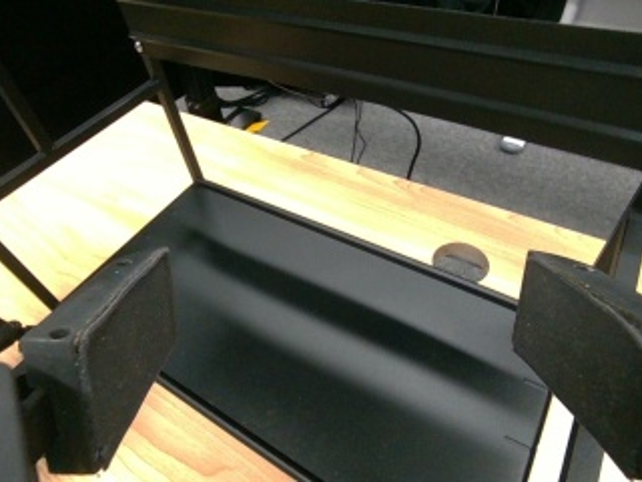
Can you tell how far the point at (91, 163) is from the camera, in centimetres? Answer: Around 51.2 centimetres.
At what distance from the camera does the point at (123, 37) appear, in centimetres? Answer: Around 121.2 centimetres.
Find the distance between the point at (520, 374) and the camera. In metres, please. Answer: Around 0.292 metres.
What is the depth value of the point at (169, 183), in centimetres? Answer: Around 47.6 centimetres.
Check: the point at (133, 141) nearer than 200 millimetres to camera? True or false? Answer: False.
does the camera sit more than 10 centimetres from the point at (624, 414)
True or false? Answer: False.
